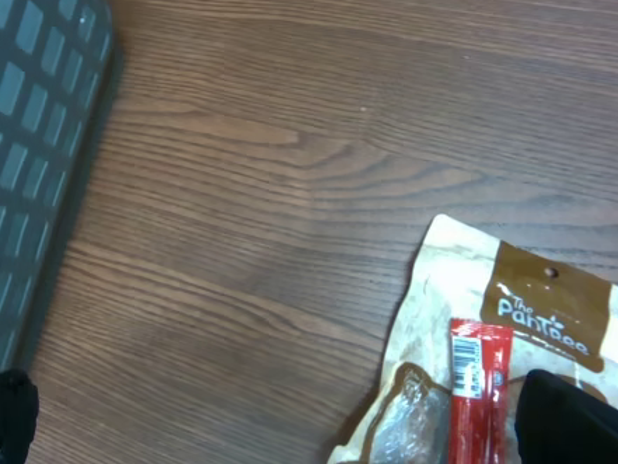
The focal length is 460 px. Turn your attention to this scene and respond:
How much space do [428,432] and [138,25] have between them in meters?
0.37

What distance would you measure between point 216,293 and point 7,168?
151mm

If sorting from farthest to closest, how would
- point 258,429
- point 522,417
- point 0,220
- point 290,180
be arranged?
1. point 290,180
2. point 258,429
3. point 0,220
4. point 522,417

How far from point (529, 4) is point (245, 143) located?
22.8cm

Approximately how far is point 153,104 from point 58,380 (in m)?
0.22

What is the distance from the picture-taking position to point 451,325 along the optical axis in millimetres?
275

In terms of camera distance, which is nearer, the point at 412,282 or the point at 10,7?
the point at 10,7

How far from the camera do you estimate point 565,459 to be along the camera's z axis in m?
0.08

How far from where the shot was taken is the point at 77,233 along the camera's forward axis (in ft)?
1.10

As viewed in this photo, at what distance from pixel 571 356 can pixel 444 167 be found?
13.9 cm

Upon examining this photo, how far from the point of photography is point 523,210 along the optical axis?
31.1 centimetres

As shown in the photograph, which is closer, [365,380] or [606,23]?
[365,380]

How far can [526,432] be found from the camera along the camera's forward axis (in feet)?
0.29

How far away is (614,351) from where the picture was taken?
0.903 feet

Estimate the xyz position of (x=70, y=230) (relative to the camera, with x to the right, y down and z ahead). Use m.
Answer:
(-0.182, -0.001, 0.333)

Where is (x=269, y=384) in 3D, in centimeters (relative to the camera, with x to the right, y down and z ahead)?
(-2.7, 10.2, 30.2)

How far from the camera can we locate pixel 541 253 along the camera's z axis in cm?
30.5

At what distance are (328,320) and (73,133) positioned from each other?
21.4 cm

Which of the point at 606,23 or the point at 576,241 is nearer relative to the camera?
the point at 576,241

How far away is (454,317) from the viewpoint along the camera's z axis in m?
0.28

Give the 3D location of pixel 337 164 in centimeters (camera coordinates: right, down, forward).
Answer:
(1.9, -4.8, 32.9)

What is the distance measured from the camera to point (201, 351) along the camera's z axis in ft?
1.02

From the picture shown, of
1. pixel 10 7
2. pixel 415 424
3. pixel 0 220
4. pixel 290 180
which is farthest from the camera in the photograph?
pixel 290 180
